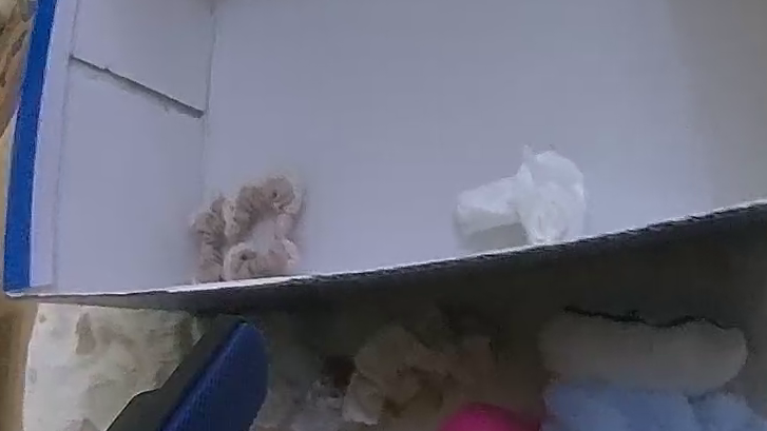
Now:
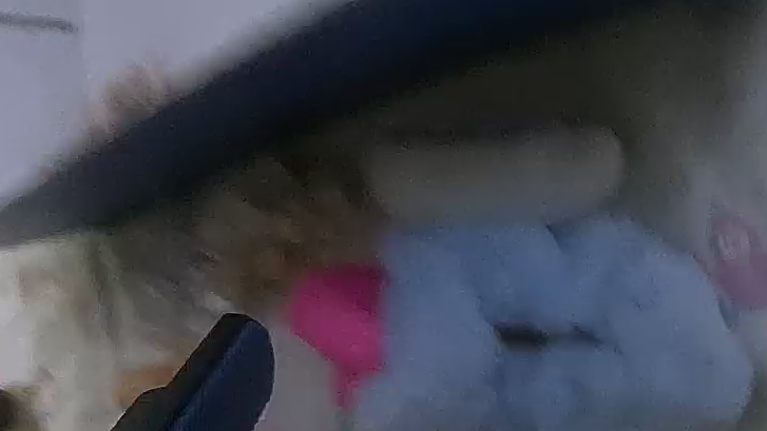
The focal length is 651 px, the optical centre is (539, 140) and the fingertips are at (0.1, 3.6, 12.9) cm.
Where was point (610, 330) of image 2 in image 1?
out of view
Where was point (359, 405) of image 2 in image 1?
out of view
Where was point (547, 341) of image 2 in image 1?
out of view
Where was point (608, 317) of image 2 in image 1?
out of view
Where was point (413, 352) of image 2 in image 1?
out of view
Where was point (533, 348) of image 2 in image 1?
out of view
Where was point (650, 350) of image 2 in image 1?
out of view
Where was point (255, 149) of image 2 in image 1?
[414, 294]
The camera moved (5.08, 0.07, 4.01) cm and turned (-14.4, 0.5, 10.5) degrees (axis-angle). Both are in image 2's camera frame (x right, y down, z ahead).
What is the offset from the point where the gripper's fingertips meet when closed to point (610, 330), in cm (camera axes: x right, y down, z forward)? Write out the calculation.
Match in image 1: out of view, so can't triangulate
Depth ≈ 13.6 cm
Right of the camera = (x - centre x) × depth / focal length = (610 - 539) × 13.6 / 651 = 1.5 cm
Down from the camera = (y - centre y) × depth / focal length = (330 - 140) × 13.6 / 651 = 4.0 cm
Offset = (right, down, depth) - fingertips = (1.5, 4.0, 13.6) - (0.1, 3.6, 12.9) = (1.4, 0.4, 0.7) cm
Between the fingers? maybe
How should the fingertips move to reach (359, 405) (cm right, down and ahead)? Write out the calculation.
Match in image 1: out of view, so can't triangulate
Depth ≈ 13.6 cm
Right of the camera ≈ -4.1 cm
Down from the camera ≈ 6.0 cm
Offset = (right, down, depth) - fingertips = (-4.1, 6.0, 13.6) - (0.1, 3.6, 12.9) = (-4.2, 2.4, 0.7) cm
Between the fingers? no
